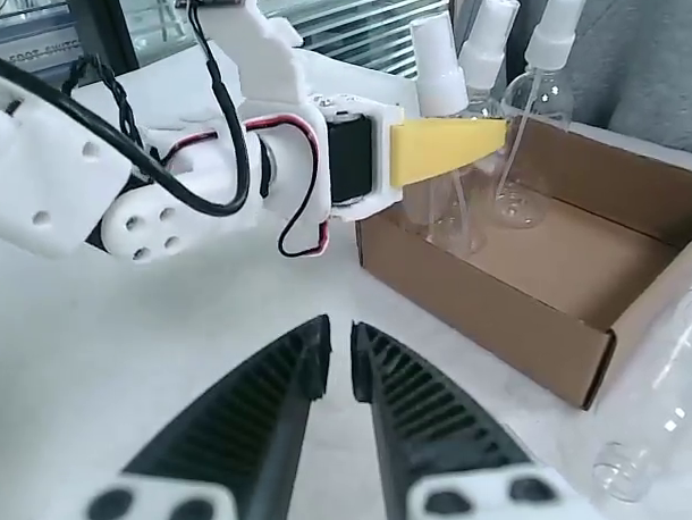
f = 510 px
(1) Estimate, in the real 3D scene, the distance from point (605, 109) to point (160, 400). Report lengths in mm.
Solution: 406 mm
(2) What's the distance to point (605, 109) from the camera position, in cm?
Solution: 42.9 cm
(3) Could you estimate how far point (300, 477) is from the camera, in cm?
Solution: 21.9 cm
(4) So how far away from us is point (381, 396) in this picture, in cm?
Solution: 10.6 cm
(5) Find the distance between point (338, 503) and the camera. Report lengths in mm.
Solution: 210 mm
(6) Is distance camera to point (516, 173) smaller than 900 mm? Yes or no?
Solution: Yes
